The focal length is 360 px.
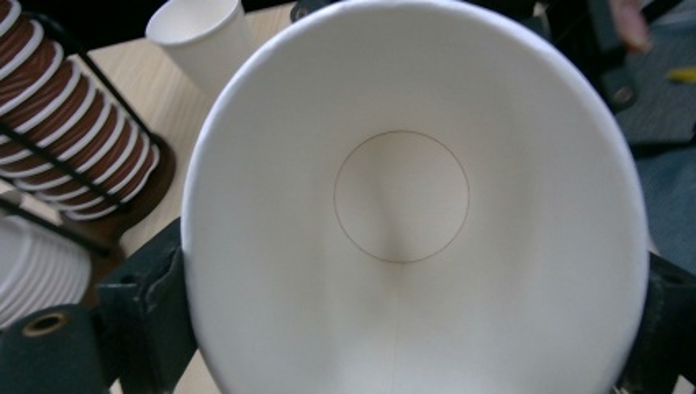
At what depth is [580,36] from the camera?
5.52 inches

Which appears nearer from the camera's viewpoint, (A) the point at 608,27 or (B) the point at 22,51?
(A) the point at 608,27

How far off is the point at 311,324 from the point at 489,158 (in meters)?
0.06

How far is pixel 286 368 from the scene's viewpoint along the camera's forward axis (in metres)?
0.08

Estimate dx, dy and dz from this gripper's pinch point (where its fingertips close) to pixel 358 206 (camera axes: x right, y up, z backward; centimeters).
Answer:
(-0.6, 0.4, -1.5)

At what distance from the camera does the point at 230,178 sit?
75mm

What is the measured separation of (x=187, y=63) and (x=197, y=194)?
235 mm

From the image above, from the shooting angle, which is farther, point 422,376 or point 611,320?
point 422,376

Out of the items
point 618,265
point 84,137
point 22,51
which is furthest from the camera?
point 84,137

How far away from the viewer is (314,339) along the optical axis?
0.291 ft

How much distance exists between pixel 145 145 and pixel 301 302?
260 millimetres

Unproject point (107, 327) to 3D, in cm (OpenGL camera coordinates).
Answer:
(-4.1, -2.2, -6.0)

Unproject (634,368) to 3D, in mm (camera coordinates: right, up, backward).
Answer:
(51, -30, -63)

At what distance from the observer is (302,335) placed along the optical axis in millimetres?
88

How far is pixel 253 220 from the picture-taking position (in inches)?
3.29

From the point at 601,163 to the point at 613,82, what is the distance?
0.10 meters

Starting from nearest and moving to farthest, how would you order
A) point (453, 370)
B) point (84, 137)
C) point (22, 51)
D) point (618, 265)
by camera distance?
1. point (618, 265)
2. point (453, 370)
3. point (22, 51)
4. point (84, 137)

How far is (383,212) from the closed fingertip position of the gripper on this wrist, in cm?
1.5

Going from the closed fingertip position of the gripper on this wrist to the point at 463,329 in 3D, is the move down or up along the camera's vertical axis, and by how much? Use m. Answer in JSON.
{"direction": "down", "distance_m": 0.026}

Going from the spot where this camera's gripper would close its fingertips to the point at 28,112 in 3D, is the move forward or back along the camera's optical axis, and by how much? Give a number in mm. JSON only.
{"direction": "forward", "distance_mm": 97}

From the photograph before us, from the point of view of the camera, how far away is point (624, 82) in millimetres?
134

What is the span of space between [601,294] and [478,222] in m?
0.04

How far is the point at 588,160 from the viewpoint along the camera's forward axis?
2.49 inches

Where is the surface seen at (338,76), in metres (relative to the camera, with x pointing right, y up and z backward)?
(-0.002, 0.026, -0.077)

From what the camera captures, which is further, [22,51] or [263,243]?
[22,51]

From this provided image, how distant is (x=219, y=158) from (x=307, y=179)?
32 millimetres

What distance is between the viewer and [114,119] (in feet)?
0.86
